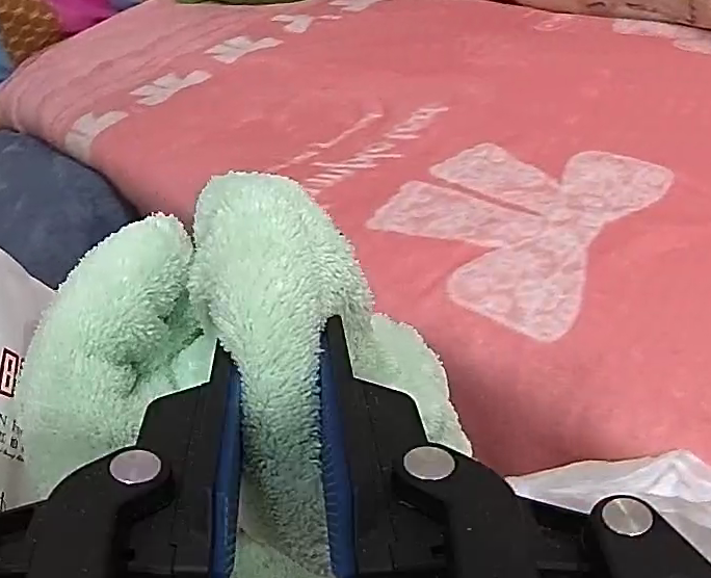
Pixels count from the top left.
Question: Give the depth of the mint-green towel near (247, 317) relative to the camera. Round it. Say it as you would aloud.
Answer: Four inches.

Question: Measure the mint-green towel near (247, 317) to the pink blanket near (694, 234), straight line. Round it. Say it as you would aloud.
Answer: Twenty inches.

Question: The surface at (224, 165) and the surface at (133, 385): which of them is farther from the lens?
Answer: The surface at (224, 165).

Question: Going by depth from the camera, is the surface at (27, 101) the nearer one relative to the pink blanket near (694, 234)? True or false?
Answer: False.

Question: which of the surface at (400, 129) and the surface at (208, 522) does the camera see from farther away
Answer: The surface at (400, 129).

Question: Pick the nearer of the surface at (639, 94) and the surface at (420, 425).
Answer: The surface at (420, 425).

